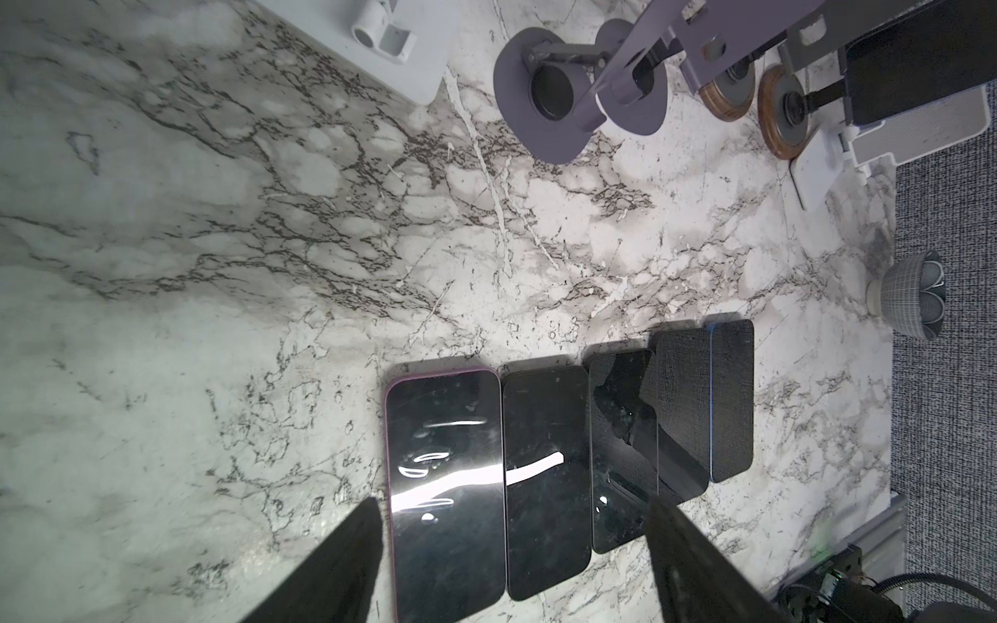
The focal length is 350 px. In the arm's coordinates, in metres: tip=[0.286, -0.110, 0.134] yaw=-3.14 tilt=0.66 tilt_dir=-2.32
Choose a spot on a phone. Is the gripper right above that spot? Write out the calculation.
Phone: at (444, 409)
Spot straight below the gripper: (411, 416)
Offset right in the picture ~ 0.019 m
Offset up in the picture ~ 0.002 m
Picture right, in the arm's axes = (cos(yaw), sin(yaw)) = (cos(-3.14), sin(-3.14)) = (-1.000, -0.002)
Picture up, in the arm's axes = (-sin(yaw), cos(yaw)) = (0.002, -1.000)
Move = offset right * picture right + offset up * picture up = 0.019 * (-1.000, -0.002) + 0.002 * (0.002, -1.000) = (-0.019, -0.002) m
New position = tip + move = (0.286, -0.110) + (-0.019, -0.002) = (0.267, -0.112) m
Distance to move = sqrt((-0.019)**2 + (-0.002)**2) = 0.019 m
Lined up (within 0.02 m)? 0.019 < 0.02, so yes
